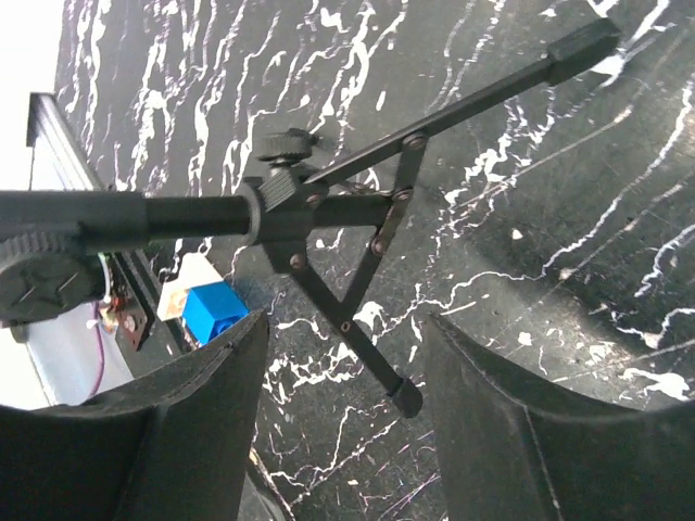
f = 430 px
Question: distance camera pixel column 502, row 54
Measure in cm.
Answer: Roughly 18.7 centimeters.

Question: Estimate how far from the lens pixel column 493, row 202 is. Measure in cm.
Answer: Maybe 19.9 centimeters.

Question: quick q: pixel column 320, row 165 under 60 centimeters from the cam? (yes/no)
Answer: Yes.

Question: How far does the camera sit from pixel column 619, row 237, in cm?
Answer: About 16.8 centimeters from the camera.

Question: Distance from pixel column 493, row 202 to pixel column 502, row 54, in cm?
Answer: The distance is about 6.5 centimeters.

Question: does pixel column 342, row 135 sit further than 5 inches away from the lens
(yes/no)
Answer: Yes.

